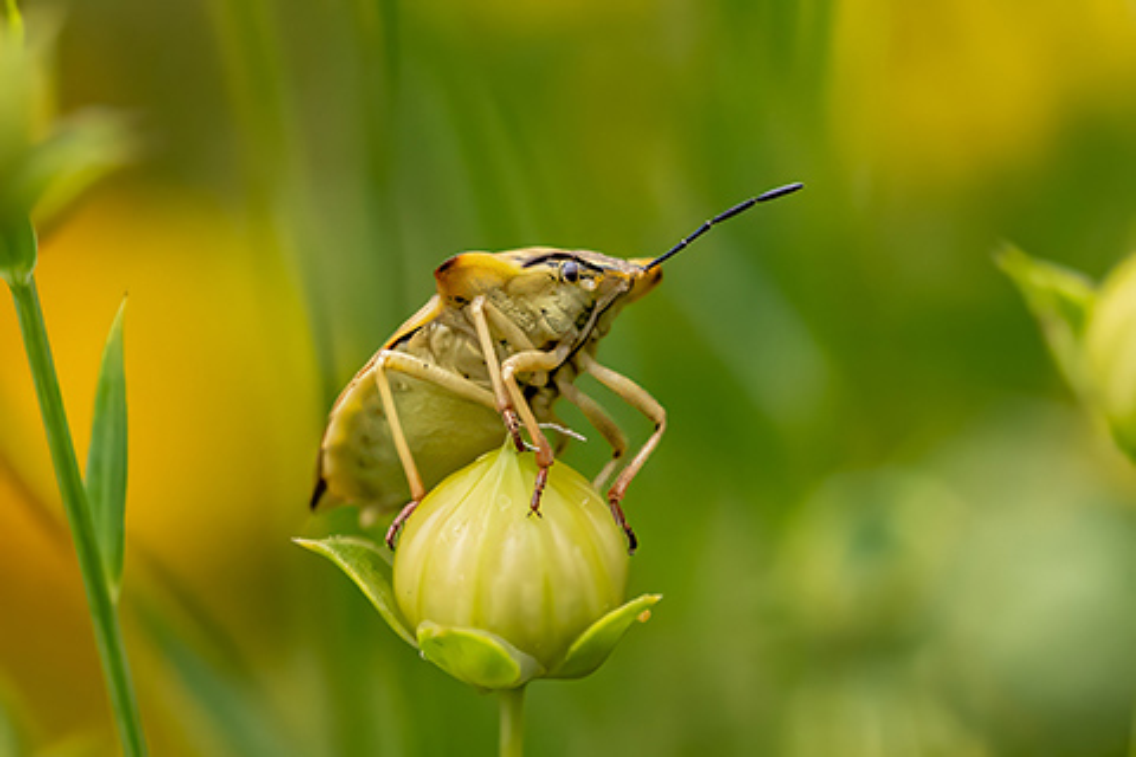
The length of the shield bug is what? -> 0.016 m
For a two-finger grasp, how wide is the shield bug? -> 0.009 m
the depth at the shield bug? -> 0.053 m
